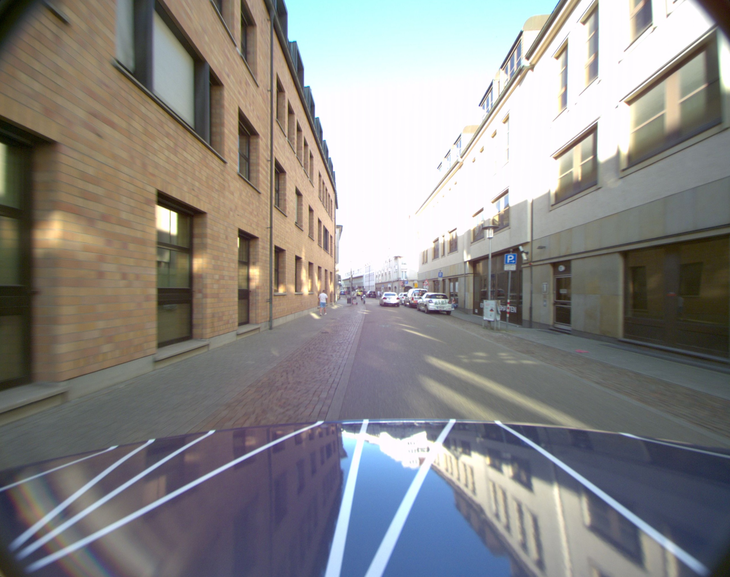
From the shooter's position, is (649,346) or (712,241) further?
(649,346)

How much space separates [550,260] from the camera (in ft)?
34.4

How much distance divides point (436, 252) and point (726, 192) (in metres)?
23.8

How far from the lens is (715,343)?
541 centimetres

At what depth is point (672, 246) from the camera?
19.8ft

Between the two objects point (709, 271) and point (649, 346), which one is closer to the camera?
point (709, 271)

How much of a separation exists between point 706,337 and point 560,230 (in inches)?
219

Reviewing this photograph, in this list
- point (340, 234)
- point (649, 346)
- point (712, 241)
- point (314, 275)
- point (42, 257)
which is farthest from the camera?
point (340, 234)

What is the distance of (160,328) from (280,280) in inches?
267

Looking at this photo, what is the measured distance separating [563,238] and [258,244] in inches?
450

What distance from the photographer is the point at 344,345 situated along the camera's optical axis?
8.09 metres

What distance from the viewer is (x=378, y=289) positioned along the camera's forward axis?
65.5 m

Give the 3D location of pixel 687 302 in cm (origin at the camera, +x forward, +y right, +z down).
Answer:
(620, 776, 26)

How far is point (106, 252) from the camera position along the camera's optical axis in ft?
13.1

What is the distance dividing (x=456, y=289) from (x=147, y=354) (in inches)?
839

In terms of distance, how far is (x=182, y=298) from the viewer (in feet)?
20.2

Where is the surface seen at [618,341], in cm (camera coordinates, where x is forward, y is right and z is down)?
(747, 735, 146)

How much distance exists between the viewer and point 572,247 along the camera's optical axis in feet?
30.5

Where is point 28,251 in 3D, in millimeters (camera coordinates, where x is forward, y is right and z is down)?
(3300, -4355, -516)

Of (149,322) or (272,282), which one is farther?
(272,282)

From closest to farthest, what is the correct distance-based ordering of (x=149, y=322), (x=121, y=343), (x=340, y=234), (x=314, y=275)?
(x=121, y=343) < (x=149, y=322) < (x=314, y=275) < (x=340, y=234)

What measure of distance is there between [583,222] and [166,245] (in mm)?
12657

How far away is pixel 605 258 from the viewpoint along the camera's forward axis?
7.86 meters
